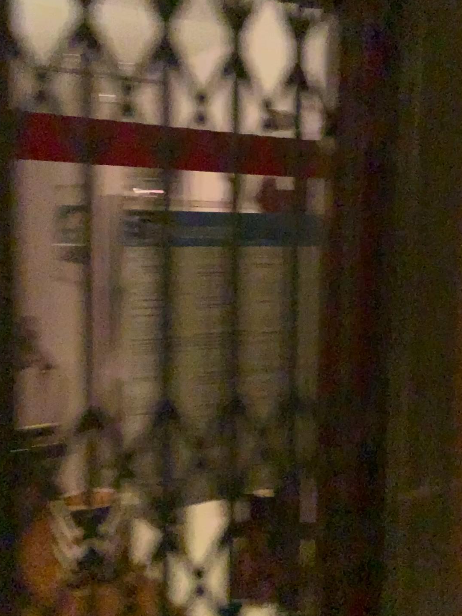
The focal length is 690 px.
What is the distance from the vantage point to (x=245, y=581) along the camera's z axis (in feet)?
4.35

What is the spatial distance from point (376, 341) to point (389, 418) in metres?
0.17

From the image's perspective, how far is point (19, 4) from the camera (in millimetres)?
989

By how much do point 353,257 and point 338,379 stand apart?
261 millimetres

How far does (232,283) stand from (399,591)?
2.53ft

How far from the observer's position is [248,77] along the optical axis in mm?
2026

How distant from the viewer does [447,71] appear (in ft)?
4.39

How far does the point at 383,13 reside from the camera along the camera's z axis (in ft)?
4.47

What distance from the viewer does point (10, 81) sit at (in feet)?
3.36

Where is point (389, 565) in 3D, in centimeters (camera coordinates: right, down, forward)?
(35, 56, 151)

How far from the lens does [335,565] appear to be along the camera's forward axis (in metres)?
1.46

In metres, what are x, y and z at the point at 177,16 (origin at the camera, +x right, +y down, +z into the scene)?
(-0.15, -0.81, 1.88)

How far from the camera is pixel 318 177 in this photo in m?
1.35

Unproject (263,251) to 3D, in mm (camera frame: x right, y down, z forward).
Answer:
(69, -118, 1415)

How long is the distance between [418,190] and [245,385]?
1.78 ft

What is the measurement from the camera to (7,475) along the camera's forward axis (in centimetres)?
111

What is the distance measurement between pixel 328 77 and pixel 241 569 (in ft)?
3.16

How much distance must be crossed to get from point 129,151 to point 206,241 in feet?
0.78

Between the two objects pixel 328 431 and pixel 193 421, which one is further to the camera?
pixel 328 431
